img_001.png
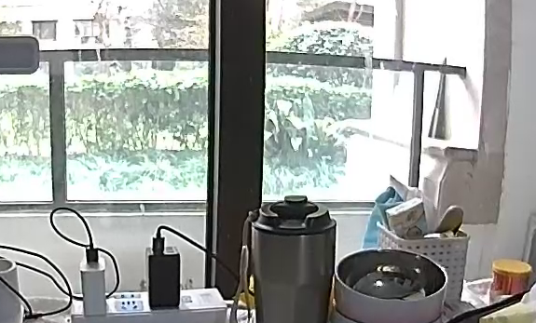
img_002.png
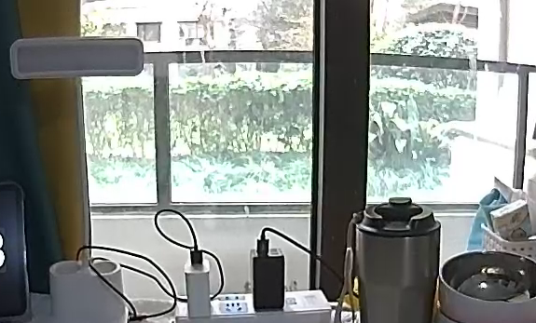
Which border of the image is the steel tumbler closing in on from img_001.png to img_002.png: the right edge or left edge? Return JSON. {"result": "right edge"}
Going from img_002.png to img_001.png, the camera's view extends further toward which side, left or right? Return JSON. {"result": "right"}
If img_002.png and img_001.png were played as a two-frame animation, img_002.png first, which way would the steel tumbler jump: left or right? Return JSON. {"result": "left"}
